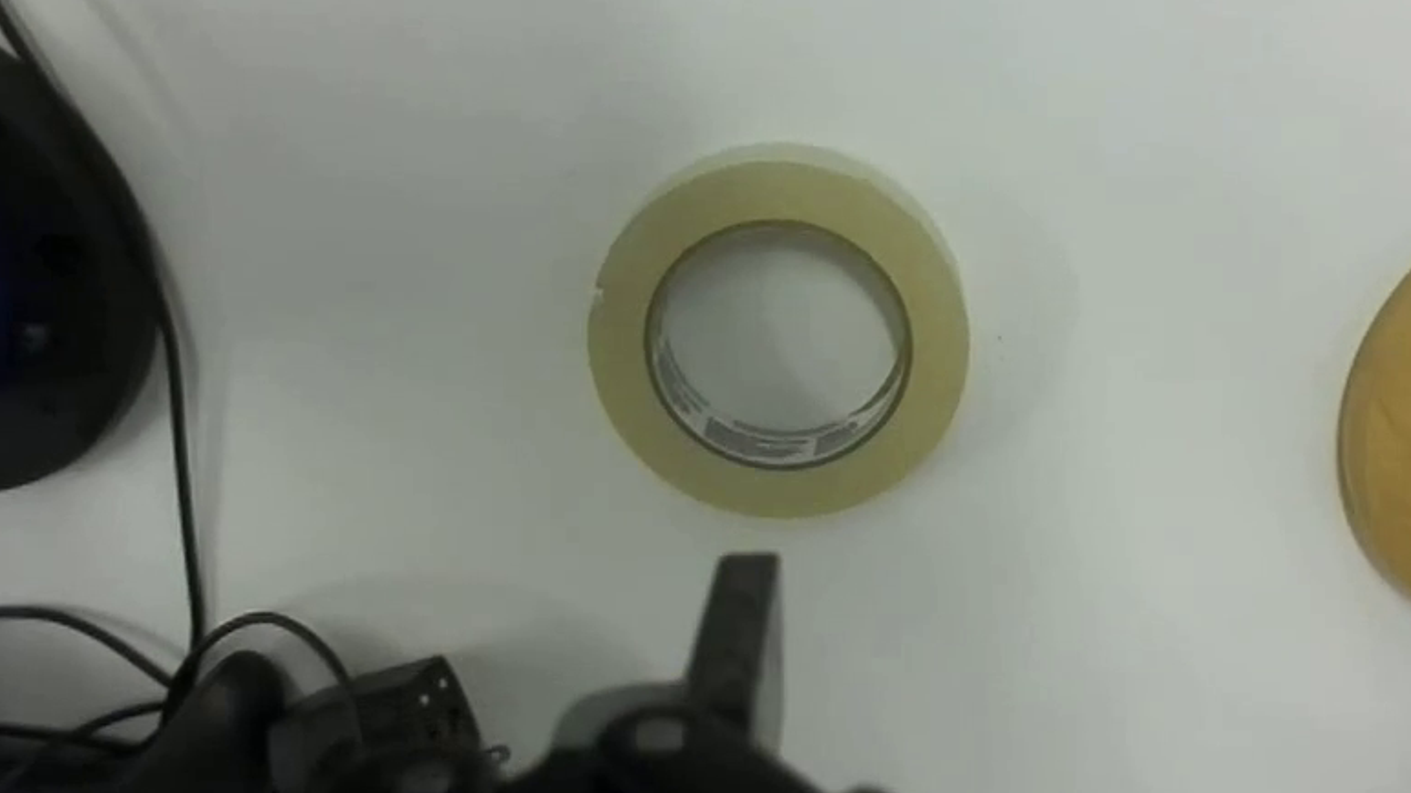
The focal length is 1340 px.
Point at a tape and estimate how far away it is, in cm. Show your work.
Position in the image: (763, 472)
Endpoints: (589, 331), (967, 331)
Span in the image = 967 - 589 = 378 px
Actual span ≈ 11.4 cm
Distance from the camera = focal length × actual span / span in the image = 1340 × 11.4 / 378 = 40.4 cm
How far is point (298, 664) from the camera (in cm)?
48.3
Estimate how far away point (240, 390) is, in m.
0.441
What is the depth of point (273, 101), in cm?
40.2
